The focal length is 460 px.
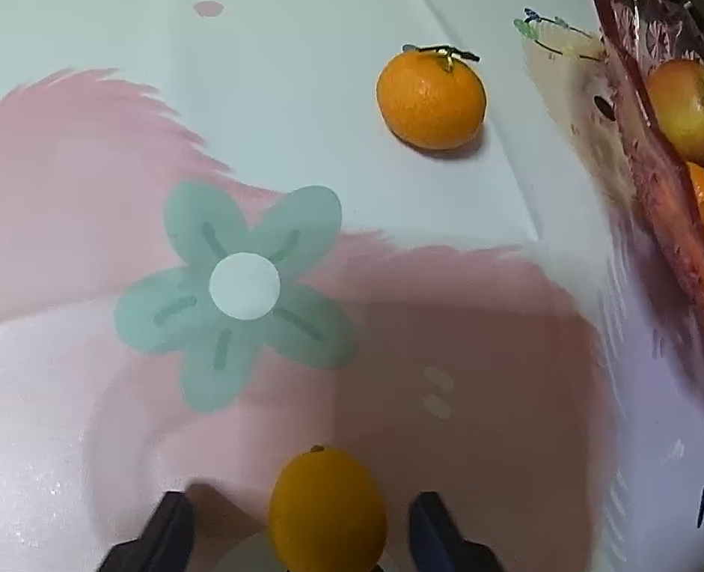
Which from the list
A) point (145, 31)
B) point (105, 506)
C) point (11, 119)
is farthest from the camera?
point (145, 31)

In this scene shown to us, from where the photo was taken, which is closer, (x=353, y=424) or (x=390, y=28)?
(x=353, y=424)

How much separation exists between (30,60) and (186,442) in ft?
0.54

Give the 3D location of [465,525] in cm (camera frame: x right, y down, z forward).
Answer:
(4.0, 7.7, 13.5)

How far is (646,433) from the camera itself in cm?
17.3

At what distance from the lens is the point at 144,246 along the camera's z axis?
130mm

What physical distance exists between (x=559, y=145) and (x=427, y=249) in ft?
0.35

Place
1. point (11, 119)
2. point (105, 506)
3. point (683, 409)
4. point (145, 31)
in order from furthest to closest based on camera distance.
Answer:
point (683, 409)
point (145, 31)
point (11, 119)
point (105, 506)

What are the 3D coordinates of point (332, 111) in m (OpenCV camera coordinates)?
(-0.006, -0.066, 0.166)

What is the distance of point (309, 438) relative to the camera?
128mm

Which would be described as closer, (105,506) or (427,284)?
(105,506)

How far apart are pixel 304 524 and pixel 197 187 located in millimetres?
106

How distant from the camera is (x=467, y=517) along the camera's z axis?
13.6 centimetres

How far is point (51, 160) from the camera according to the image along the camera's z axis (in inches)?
5.09

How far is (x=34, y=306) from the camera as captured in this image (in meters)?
0.12

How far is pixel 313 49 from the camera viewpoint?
0.572 feet

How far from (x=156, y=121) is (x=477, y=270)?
124 millimetres

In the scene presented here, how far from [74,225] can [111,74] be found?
0.07 meters

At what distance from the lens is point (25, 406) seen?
10.5 cm

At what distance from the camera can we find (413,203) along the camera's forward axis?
163 mm

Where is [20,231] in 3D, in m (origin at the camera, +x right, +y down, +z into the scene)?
(-0.103, -0.023, 0.120)

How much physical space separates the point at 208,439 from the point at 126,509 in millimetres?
32
